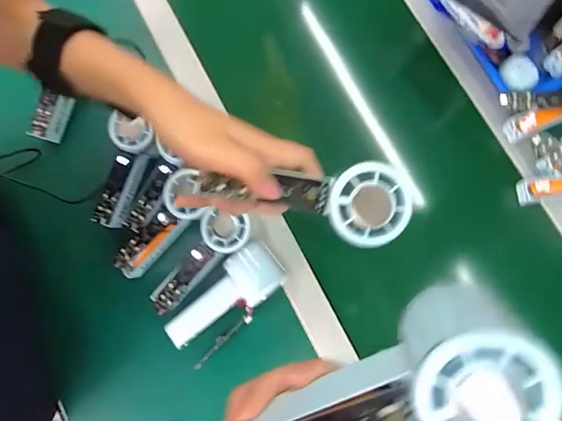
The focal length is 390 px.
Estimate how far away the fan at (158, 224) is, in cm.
45.5
